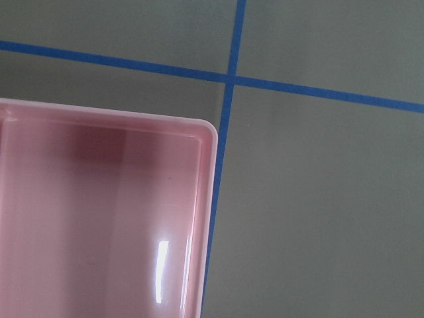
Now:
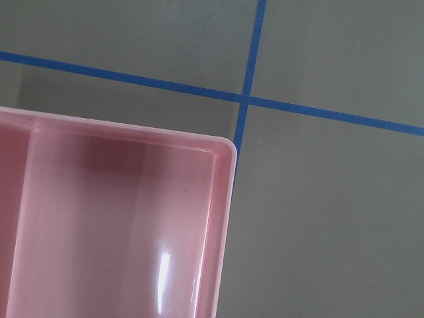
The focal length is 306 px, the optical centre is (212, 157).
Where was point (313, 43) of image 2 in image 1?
[302, 15]
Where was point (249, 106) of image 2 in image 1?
[235, 86]
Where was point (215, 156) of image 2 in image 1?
[200, 141]
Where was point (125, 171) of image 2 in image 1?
[105, 160]
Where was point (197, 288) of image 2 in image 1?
[186, 279]
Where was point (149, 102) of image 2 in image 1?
[128, 85]
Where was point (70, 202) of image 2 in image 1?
[49, 194]
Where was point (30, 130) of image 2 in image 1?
[2, 119]
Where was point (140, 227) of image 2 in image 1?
[123, 218]
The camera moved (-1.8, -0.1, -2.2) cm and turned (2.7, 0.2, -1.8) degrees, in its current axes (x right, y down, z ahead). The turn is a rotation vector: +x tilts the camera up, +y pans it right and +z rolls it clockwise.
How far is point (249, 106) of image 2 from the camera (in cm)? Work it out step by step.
Same point in image 1: (235, 86)
Lens distortion: small
With the camera's turn undone = (235, 86) rotated by (-2.7, -0.2, 1.8) degrees = (236, 102)
Shift in x = 236 − 249 = -13 px
Pixels from centre = 236 − 212 = 24 px
Depth = (focal length × move right − pixels from centre × move ahead) / shift = (306 × (-1.8) − 24 × (-2.2)) / (-13) = (-550.8 − (-52.8)) / (-13) = -498 / (-13) = 38.3 cm
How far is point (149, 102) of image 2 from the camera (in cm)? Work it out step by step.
Same point in image 1: (128, 85)
Lens distortion: small
With the camera's turn undone = (128, 85) rotated by (-2.7, -0.2, 1.8) degrees = (130, 97)
Shift in x = 130 − 149 = -19 px
Pixels from centre = 130 − 212 = -82 px
Depth = (focal length × move right − pixels from centre × move ahead) / shift = (306 × (-1.8) − (-82) × (-2.2)) / (-19) = (-550.8 − 180.4) / (-19) = -731.2 / (-19) = 38.5 cm
